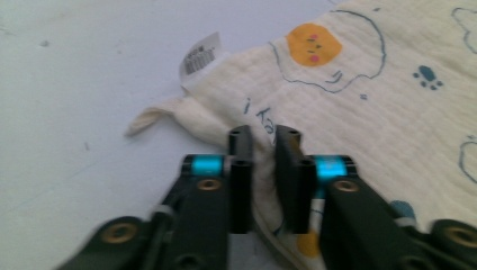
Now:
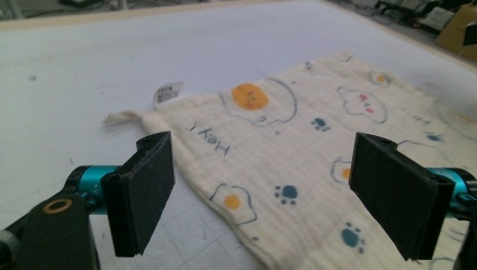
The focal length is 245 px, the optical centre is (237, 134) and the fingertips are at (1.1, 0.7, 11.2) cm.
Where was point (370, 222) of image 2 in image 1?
out of view
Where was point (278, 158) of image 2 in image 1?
[370, 145]
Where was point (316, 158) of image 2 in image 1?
[431, 140]
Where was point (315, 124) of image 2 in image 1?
[420, 77]
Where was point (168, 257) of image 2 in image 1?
out of view
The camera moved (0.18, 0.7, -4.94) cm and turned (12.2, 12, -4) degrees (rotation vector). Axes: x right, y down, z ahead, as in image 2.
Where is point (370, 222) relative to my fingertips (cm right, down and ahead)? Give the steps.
In image 1: out of view, so can't triangulate
Depth ≈ 15.5 cm
Right of the camera ≈ 8.5 cm
Down from the camera ≈ 5.7 cm
Offset = (right, down, depth) - fingertips = (8.5, 5.7, 15.5) - (1.1, 0.7, 11.2) = (7.4, 5.0, 4.3) cm
Between the fingers? no
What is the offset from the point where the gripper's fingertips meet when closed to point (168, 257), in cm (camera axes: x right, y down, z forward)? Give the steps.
In image 1: out of view, so can't triangulate
Depth ≈ 12.1 cm
Right of the camera = (x - centre x) * depth / focal length = (168 - 237) * 12.1 / 245 = -3.4 cm
Down from the camera = (y - centre y) * depth / focal length = (257 - 134) * 12.1 / 245 = 6.1 cm
Offset = (right, down, depth) - fingertips = (-3.4, 6.1, 12.1) - (1.1, 0.7, 11.2) = (-4.5, 5.4, 0.9) cm
Between the fingers? no
